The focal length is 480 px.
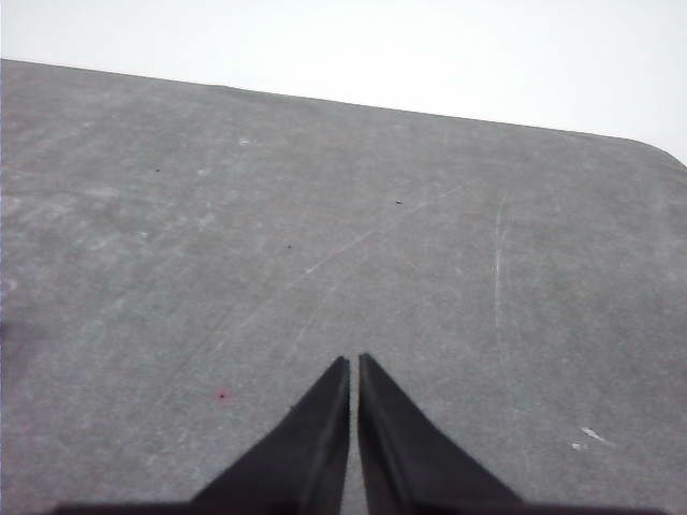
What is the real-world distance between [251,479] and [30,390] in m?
0.224

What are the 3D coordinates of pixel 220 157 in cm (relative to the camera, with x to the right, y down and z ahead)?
(-13.4, -10.0, 49.3)

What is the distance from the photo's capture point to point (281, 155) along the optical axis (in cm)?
51.5

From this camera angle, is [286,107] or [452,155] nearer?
[452,155]

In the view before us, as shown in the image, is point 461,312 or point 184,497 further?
point 461,312

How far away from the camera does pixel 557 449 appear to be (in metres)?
0.247

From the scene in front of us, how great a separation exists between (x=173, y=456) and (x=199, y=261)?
15.3 centimetres

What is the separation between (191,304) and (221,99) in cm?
42.0

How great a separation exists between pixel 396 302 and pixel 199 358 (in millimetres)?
133

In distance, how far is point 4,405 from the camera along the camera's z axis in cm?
23.2

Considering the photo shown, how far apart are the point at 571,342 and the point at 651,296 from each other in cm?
10.2

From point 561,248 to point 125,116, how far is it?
484mm

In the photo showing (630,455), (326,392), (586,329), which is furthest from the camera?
(586,329)

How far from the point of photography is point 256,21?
0.644m

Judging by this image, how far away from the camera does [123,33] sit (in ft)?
2.175

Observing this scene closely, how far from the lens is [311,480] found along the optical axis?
0.235 ft

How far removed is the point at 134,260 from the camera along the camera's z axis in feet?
1.104

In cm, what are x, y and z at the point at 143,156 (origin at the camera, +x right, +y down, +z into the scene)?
(-20.4, -9.8, 47.6)

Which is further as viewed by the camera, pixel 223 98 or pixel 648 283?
pixel 223 98

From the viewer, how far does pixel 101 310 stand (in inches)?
11.50

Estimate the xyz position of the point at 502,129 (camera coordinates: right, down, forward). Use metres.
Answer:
(0.207, -0.175, 0.670)

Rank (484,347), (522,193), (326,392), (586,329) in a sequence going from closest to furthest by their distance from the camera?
(326,392), (484,347), (586,329), (522,193)

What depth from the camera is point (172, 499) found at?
204 millimetres
